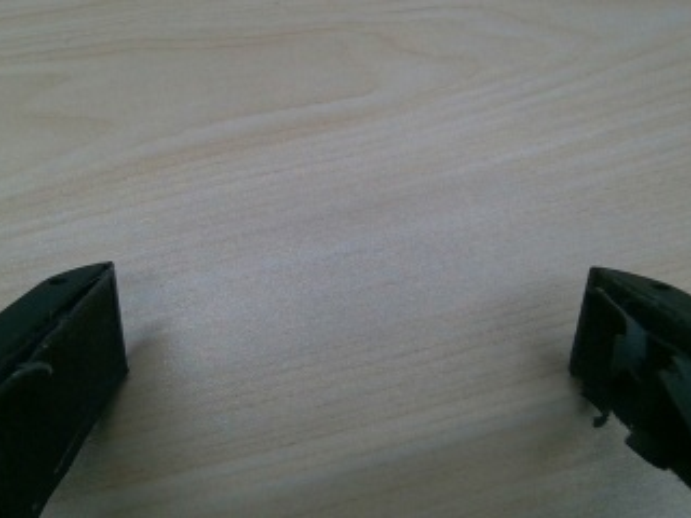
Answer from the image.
| closer: the spot at pixel (x=147, y=221) or the spot at pixel (x=173, y=450) | The spot at pixel (x=173, y=450). |
| farther item, the spot at pixel (x=264, y=404) vs the spot at pixel (x=366, y=167) | The spot at pixel (x=366, y=167). |
| the spot at pixel (x=504, y=255) camera depth | 113 millimeters. |
